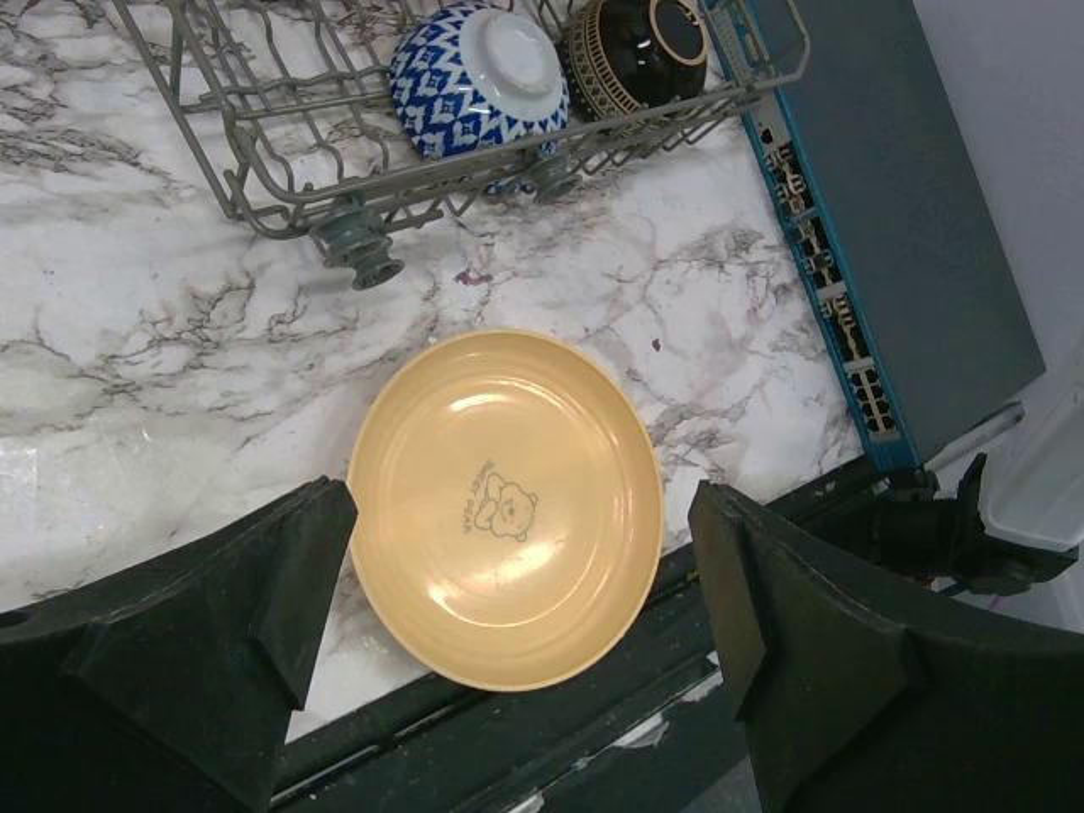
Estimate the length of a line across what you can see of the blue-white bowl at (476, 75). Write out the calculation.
Actual size: about 9.9 cm
Edges: (393, 95), (556, 54)
Apparent size = sqrt((556 - 393)^2 + (95 - 54)^2) = 168 px
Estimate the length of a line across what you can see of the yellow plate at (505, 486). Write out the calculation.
Actual size: about 19.7 cm
Edges: (497, 330), (514, 690)
Apparent size = sqrt((514 - 497)^2 + (690 - 330)^2) = 360 px
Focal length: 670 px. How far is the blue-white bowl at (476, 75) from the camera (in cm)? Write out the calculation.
Distance = focal length * actual size / apparent size = 670 * 9.9 / 168 = 39.5 cm
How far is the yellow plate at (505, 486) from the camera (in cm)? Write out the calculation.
Distance = focal length * actual size / apparent size = 670 * 19.7 / 360 = 36.7 cm
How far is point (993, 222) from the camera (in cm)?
71.4
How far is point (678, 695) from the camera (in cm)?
43.6
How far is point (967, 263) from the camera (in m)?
0.656
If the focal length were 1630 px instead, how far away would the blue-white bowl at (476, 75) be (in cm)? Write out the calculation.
Distance = focal length * actual size / apparent size = 1630 * 9.9 / 168 = 96.1 cm
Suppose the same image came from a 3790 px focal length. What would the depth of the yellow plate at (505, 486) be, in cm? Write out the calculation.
Distance = focal length * actual size / apparent size = 3790 * 19.7 / 360 = 207.4 cm
